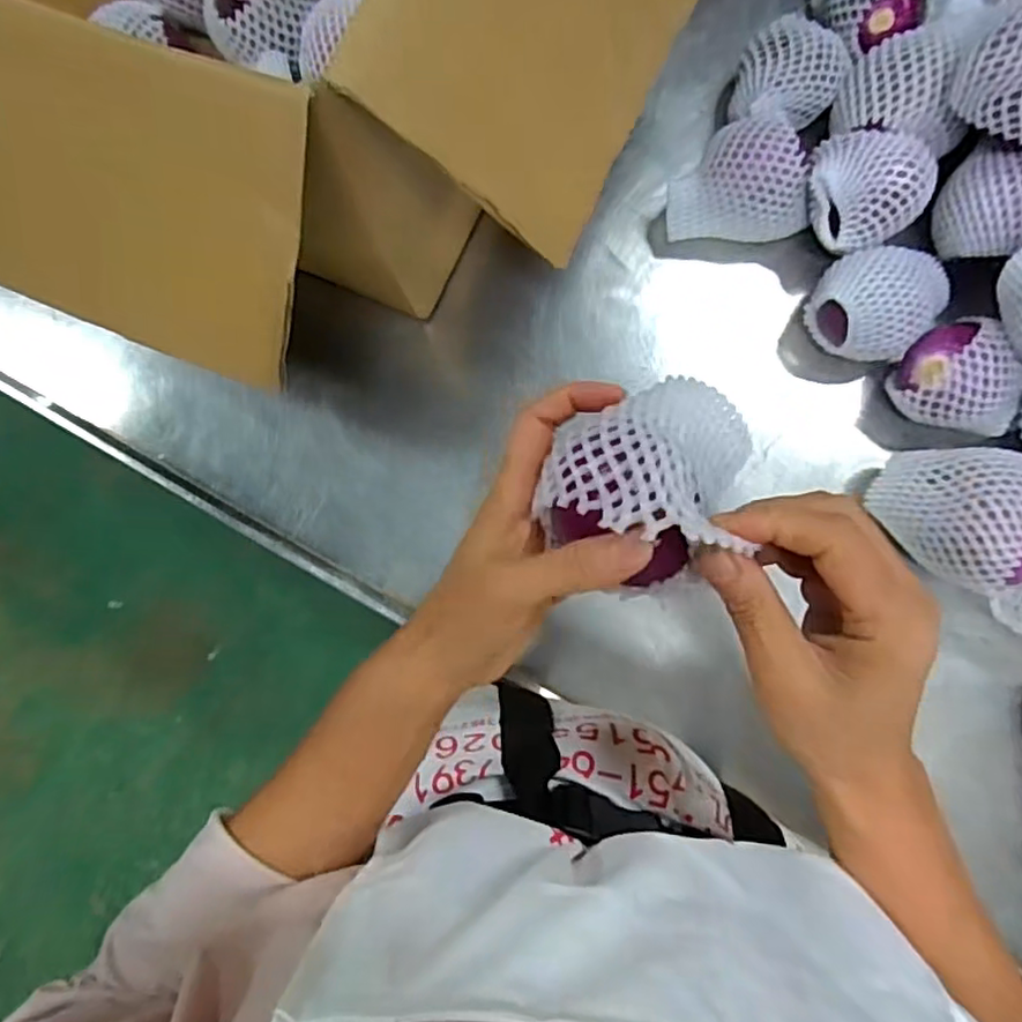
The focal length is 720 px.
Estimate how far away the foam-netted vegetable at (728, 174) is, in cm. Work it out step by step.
Edges: (668, 188), (806, 188)
Actual size ~ 10.1 cm
Size in pixels = 806 - 668 = 138 px
Depth = focal length * actual size / size in pixels = 720 * 10.1 / 138 = 52.7 cm
